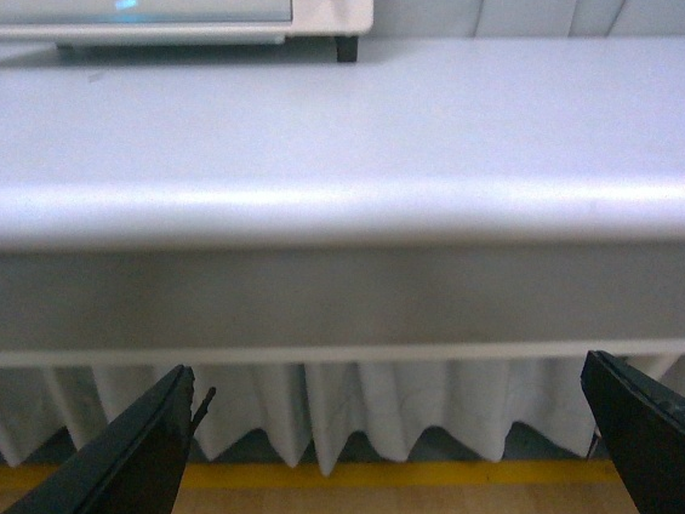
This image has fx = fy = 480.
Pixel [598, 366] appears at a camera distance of 0.10 m.
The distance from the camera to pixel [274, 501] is 0.86 m.
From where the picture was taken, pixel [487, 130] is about 0.29 m away.
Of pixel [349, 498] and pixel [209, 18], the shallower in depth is pixel [209, 18].
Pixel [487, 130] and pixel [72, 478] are 0.28 m apart.
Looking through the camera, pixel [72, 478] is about 0.07 m away.
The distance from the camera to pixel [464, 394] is 0.84 m.
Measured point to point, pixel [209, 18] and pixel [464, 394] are 0.70 m apart.
